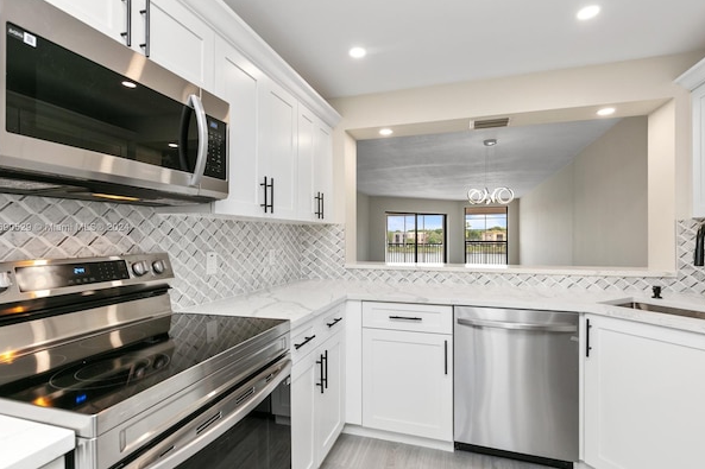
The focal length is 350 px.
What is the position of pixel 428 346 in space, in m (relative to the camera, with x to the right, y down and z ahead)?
(0.47, 0.68, 2.16)

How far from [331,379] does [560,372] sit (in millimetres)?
1281

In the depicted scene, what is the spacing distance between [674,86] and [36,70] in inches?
128

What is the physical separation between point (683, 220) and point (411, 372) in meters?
2.01

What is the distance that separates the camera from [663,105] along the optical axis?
2381 millimetres

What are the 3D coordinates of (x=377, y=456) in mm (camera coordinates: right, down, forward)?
(151, 1330, 2136)

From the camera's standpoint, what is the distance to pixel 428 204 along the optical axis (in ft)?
36.3

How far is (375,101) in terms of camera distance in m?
2.91

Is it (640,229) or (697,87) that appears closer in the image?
(697,87)

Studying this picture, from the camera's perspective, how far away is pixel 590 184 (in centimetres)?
464

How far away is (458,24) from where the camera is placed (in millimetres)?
1952

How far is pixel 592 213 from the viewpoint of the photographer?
14.8 feet

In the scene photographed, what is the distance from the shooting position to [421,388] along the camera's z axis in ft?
7.17

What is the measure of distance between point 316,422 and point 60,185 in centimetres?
153

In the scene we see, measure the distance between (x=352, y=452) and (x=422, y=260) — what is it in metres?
9.30

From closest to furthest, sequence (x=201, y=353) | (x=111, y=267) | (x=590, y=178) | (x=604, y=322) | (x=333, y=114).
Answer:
1. (x=201, y=353)
2. (x=111, y=267)
3. (x=604, y=322)
4. (x=333, y=114)
5. (x=590, y=178)

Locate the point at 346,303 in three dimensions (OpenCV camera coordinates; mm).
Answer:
(-37, 446, 2299)

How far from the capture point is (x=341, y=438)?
2327 millimetres

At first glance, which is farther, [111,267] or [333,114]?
[333,114]

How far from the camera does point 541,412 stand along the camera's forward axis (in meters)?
1.98

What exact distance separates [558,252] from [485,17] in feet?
18.0

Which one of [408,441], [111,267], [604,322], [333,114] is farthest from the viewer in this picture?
[333,114]

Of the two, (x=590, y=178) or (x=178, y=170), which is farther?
(x=590, y=178)
